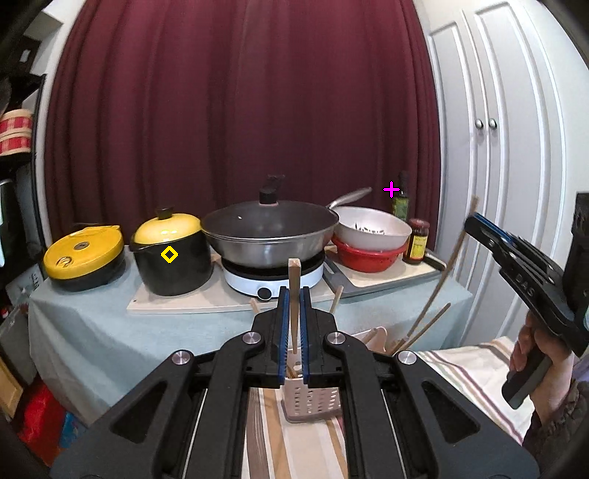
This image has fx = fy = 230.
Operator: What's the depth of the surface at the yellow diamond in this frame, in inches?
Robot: 17.9 inches.
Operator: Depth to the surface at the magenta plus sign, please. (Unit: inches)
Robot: 35.4 inches.
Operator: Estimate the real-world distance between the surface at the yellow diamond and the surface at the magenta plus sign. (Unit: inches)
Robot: 33.8 inches.
